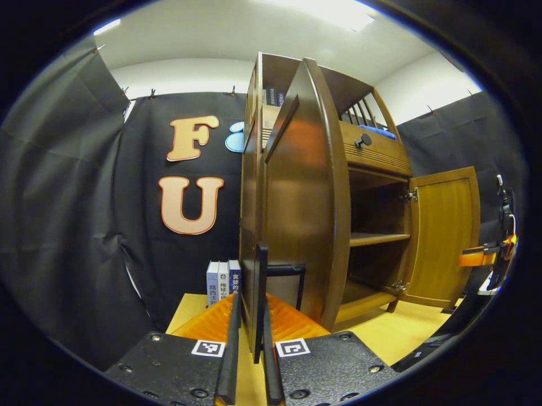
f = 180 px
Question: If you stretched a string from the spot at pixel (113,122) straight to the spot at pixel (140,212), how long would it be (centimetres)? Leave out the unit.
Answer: 61.4

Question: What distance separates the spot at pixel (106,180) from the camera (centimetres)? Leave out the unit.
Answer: 57.7

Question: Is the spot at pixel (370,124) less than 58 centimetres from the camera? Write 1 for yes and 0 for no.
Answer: 0

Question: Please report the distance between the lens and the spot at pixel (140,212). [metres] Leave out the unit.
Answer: 0.744

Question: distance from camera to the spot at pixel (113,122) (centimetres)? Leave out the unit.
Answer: 59.8

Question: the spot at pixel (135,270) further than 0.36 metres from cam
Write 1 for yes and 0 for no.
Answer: 1

